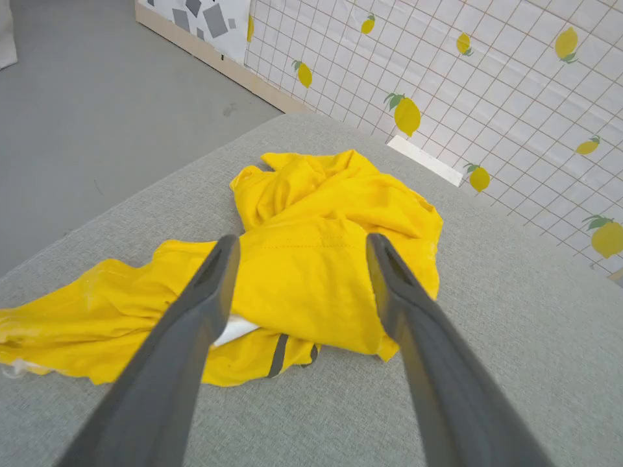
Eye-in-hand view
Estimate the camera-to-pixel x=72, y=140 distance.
roughly 79.1 cm

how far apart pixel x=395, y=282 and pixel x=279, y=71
roughly 107.1 cm

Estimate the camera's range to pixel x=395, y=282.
roughly 8.9 cm

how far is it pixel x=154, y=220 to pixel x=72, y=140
roughly 77.2 cm

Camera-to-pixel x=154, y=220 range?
roughly 26.2 cm

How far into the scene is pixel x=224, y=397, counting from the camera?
roughly 19.2 cm

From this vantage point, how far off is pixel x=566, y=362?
roughly 28.2 cm

